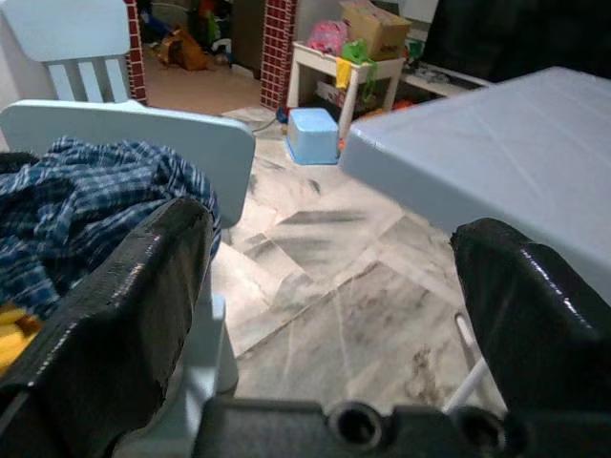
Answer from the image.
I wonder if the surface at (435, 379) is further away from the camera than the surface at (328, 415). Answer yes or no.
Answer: Yes.
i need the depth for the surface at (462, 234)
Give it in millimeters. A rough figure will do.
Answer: The depth is 95 millimetres.
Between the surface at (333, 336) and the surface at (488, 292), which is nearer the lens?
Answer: Should be the surface at (488, 292).
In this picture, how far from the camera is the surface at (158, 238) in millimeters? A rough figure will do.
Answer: Around 74 millimetres.
